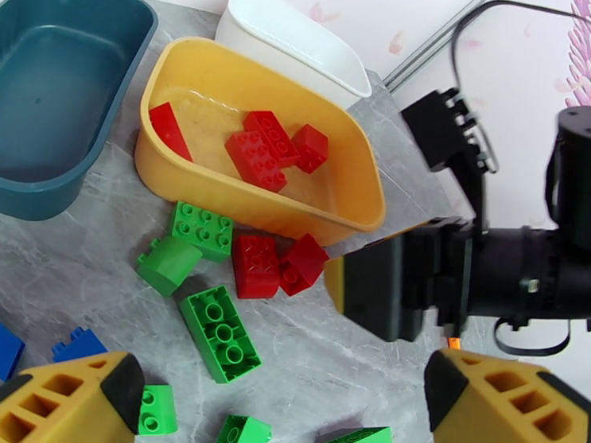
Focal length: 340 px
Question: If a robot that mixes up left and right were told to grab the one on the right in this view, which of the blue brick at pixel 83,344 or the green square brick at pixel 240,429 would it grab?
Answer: The blue brick.

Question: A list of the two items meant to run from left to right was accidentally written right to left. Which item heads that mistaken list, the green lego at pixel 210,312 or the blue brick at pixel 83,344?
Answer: The green lego.

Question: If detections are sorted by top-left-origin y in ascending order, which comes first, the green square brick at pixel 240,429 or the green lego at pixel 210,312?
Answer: The green lego.

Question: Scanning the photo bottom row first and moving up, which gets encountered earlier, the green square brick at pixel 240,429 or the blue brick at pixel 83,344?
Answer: The green square brick.

